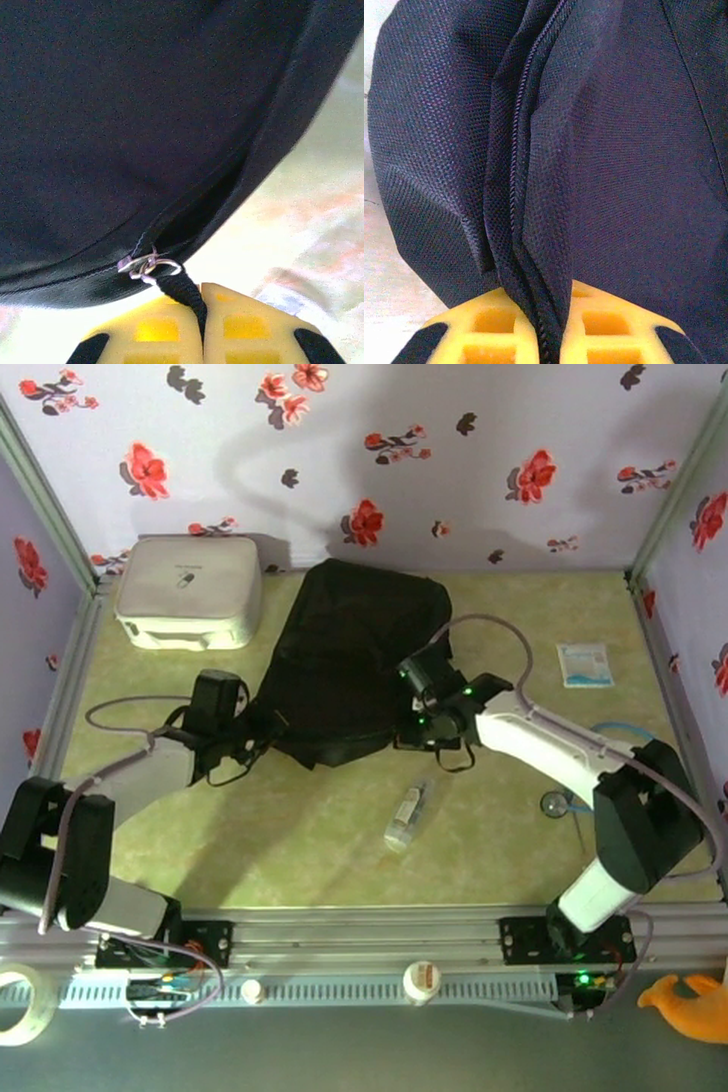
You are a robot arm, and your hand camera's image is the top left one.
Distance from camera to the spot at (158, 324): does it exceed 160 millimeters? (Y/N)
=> N
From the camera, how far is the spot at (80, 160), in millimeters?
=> 178
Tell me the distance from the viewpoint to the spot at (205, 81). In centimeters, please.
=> 16.5
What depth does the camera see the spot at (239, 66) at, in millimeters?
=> 162
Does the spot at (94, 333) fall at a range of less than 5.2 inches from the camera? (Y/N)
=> Y
